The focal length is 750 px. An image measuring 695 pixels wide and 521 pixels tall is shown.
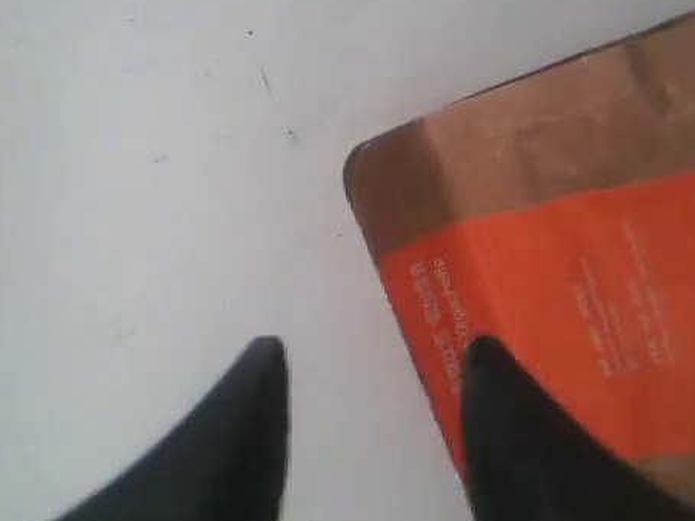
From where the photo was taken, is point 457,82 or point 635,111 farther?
point 457,82

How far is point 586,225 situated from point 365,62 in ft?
0.248

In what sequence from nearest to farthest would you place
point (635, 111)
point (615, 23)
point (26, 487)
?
point (26, 487), point (635, 111), point (615, 23)

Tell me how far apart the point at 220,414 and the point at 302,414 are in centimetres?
12.4

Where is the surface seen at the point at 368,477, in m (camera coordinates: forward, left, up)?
(0.223, -0.006, -0.061)

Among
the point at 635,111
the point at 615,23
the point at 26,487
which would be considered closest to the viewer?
the point at 26,487

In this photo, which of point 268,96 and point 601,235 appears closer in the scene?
point 601,235

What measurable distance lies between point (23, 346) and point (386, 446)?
10.6 centimetres

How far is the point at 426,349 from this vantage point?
191 millimetres

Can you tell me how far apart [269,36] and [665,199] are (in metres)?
0.110

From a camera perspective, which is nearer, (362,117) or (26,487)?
(26,487)

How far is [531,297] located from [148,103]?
11.4 centimetres

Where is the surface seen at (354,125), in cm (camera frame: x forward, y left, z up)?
(20.6, -0.2, 3.7)

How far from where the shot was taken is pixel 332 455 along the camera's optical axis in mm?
222

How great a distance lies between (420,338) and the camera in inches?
7.51

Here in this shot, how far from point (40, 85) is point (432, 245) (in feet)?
0.381

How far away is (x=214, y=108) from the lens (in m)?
0.207

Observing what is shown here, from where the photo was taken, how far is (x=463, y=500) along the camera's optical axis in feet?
0.733

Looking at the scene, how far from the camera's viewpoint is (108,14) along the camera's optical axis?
203mm

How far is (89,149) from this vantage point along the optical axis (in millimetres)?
210

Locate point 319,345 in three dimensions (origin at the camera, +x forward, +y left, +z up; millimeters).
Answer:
(216, 8, -24)

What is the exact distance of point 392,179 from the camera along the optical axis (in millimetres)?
183

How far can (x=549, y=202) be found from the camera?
171 millimetres
